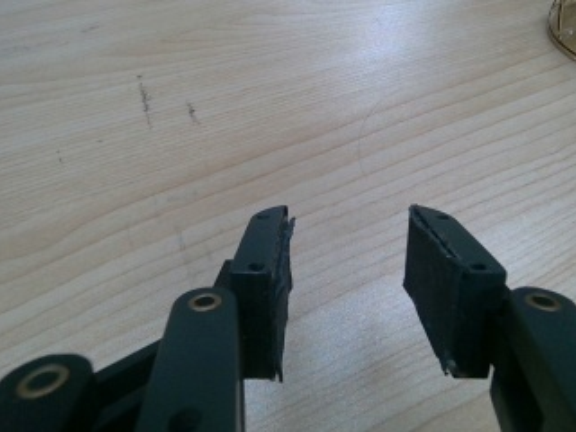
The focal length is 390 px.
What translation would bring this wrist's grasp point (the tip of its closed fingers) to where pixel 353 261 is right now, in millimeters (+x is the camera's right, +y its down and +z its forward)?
(10, 10, 37)

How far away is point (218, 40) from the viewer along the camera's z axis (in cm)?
22.6

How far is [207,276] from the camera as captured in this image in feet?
0.495

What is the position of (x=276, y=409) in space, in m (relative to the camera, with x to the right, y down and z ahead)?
(-0.004, 0.062, 0.125)

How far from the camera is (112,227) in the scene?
0.541ft

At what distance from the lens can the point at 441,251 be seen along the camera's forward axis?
79 mm

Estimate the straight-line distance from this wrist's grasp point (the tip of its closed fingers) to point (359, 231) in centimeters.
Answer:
4.6

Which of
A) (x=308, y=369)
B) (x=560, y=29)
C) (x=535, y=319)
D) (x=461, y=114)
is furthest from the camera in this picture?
(x=560, y=29)

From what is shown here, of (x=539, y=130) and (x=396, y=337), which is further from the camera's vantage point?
(x=539, y=130)

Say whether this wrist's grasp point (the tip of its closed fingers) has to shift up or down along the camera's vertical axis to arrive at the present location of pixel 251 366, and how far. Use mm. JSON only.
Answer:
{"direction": "down", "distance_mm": 23}

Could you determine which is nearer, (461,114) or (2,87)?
(461,114)

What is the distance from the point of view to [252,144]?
18.4cm

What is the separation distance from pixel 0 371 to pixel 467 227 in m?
0.178

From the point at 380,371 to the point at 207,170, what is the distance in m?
0.110

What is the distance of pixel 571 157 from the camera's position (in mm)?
170

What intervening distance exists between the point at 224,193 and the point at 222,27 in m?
0.119

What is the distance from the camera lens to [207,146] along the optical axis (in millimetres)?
184

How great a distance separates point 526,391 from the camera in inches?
2.44

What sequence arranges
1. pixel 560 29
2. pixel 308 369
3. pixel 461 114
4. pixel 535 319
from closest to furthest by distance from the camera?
1. pixel 535 319
2. pixel 308 369
3. pixel 461 114
4. pixel 560 29

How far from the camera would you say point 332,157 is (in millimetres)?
177

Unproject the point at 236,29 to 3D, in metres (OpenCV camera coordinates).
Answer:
(-0.030, -0.109, 0.230)

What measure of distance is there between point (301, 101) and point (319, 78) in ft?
0.064

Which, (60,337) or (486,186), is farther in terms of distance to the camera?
(486,186)

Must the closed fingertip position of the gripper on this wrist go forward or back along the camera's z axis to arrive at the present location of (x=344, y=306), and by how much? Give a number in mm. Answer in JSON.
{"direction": "forward", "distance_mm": 28}

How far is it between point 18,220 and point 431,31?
9.06 inches

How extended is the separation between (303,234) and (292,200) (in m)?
0.017

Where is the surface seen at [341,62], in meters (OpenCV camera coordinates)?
(0.029, -0.084, 0.211)
